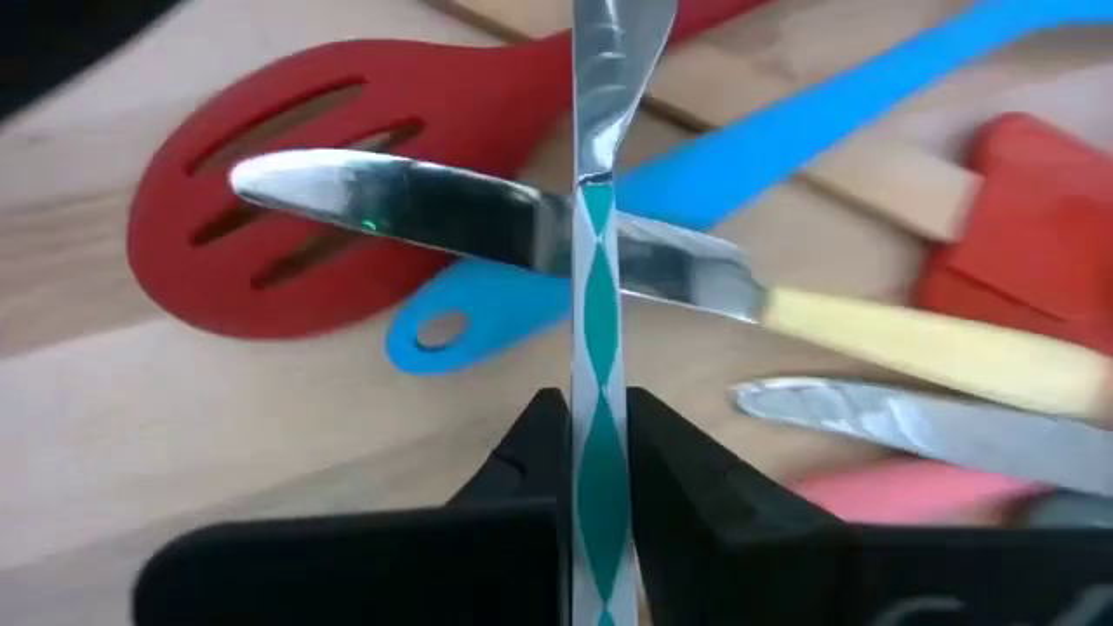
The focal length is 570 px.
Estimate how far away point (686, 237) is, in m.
0.12
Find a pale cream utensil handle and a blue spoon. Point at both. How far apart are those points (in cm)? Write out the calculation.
Pale cream utensil handle: pixel (1018, 367), depth ≈ 14.7 cm
Blue spoon: pixel (689, 188), depth ≈ 12.6 cm
Offset across the image ≈ 10.1 cm
Depth offset = 14.7 - 12.6 = 2.1 cm
Total distance = sqrt(offset across the image^2 + depth offset^2) = sqrt(10.1^2 + 2.1^2) = 10.3 cm
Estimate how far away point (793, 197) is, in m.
0.15
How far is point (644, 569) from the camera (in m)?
0.08
